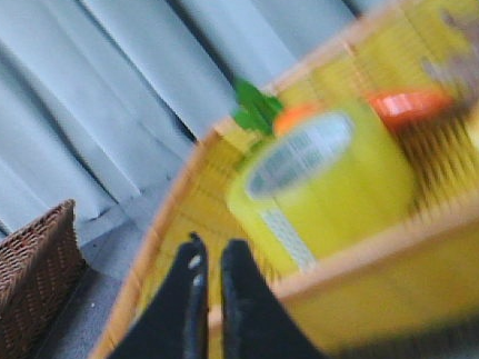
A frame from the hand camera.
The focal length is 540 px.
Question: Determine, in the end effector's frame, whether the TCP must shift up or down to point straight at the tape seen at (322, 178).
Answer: Down.

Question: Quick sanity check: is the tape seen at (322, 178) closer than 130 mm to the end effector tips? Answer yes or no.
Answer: No.

